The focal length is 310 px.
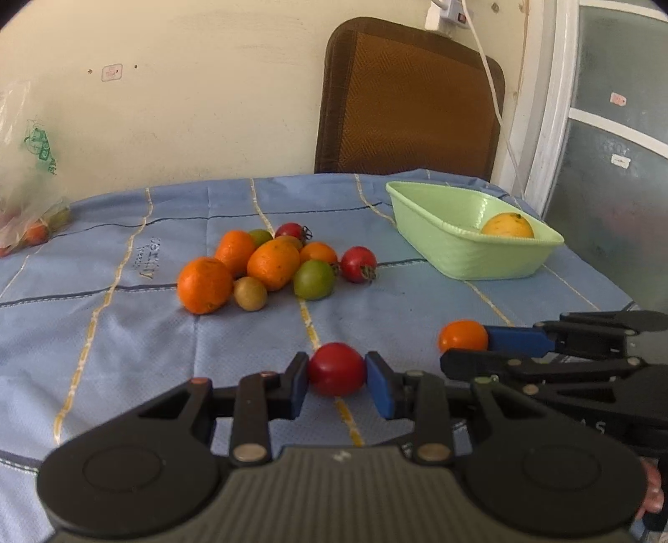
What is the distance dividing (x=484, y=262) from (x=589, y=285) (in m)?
0.20

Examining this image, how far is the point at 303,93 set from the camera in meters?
0.39

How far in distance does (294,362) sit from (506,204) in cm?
36.6

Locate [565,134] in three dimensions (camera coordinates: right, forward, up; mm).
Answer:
(443, 443, 303)

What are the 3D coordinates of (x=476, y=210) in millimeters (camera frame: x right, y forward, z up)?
(190, 398, 108)

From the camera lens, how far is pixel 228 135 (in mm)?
395

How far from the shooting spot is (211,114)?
0.37 m

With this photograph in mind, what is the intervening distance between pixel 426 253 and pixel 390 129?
270 mm

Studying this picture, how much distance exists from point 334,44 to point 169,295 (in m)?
0.39

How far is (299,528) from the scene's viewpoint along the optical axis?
0.04 metres

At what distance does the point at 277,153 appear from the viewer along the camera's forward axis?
43.7cm

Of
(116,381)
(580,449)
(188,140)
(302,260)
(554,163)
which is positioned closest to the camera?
(580,449)

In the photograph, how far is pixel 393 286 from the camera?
0.25 m

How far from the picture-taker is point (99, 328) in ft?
0.54

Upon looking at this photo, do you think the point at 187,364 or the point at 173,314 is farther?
the point at 173,314

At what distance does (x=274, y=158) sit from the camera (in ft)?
1.44

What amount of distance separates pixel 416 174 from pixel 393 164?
1.82 inches

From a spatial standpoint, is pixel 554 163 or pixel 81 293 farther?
pixel 554 163

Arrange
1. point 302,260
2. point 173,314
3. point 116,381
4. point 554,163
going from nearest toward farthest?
1. point 116,381
2. point 173,314
3. point 302,260
4. point 554,163

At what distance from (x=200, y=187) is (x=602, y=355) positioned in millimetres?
478

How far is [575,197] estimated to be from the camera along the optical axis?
46.4cm

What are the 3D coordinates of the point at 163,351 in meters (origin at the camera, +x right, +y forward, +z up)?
(-0.108, 0.165, -0.039)
